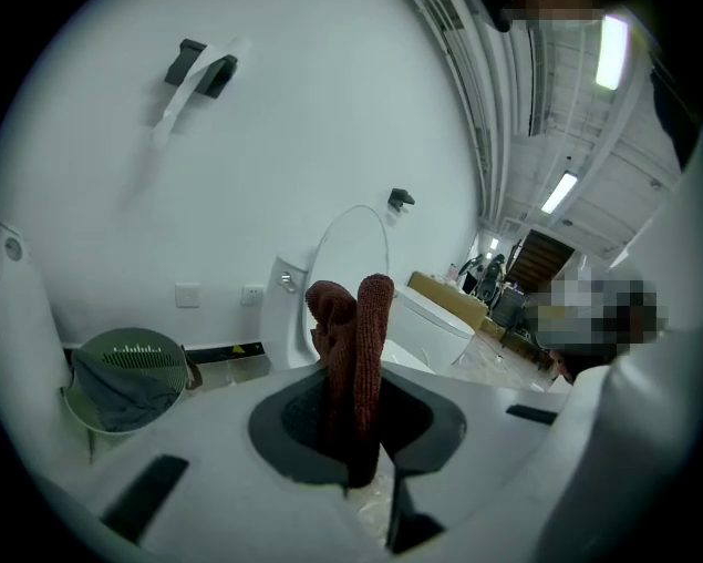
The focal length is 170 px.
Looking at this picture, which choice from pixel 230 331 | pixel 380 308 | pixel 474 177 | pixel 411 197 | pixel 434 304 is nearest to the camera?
pixel 380 308

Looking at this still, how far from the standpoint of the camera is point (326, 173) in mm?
637

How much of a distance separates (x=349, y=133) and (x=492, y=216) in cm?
434.2

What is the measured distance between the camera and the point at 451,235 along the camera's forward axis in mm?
2251

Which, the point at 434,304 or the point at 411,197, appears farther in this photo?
the point at 434,304

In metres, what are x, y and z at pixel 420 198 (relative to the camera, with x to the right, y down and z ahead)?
(0.566, -0.682, 1.236)

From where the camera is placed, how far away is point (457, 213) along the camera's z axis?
2085mm

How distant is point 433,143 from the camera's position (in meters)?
1.039

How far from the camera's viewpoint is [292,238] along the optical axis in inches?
26.79

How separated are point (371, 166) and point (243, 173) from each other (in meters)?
0.630

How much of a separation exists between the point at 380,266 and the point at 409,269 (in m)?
1.177

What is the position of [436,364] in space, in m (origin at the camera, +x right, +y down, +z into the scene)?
(0.601, 0.585, 1.036)

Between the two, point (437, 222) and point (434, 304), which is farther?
point (437, 222)

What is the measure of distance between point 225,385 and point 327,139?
112.6cm

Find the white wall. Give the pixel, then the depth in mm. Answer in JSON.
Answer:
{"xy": [309, 131], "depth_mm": 499}

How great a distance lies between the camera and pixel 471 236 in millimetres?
3504

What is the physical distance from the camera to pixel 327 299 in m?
0.100

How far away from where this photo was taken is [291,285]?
1.266ft
